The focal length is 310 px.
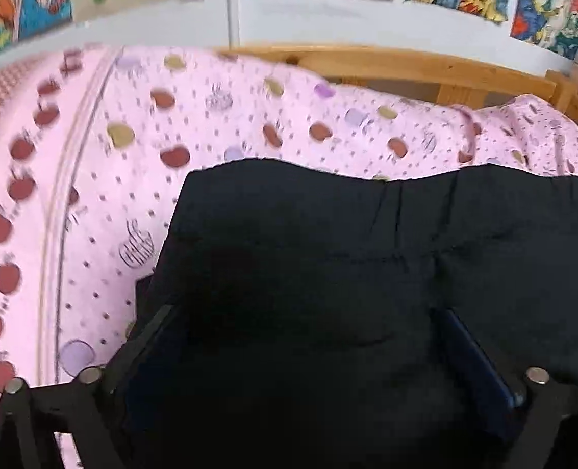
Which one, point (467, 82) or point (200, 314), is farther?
point (467, 82)

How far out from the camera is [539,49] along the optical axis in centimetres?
44.4

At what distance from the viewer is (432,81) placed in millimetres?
464

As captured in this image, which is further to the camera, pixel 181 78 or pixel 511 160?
pixel 511 160

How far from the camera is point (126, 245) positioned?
0.497 ft

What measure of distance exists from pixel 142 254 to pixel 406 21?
0.56 m

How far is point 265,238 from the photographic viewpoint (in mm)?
137

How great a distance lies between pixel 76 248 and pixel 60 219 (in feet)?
0.06

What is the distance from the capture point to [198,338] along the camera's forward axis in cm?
11.5

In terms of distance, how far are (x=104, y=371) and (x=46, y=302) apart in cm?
8.0

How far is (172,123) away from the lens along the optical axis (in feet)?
0.63

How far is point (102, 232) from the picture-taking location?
0.15m

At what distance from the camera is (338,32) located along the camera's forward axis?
0.46 metres

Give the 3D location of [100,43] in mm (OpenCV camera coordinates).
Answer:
(-348, -334, 411)

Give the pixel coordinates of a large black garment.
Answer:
(521, 274)

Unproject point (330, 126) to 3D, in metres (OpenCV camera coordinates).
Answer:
(0.035, -0.092, 0.254)

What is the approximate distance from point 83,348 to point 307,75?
0.927 ft
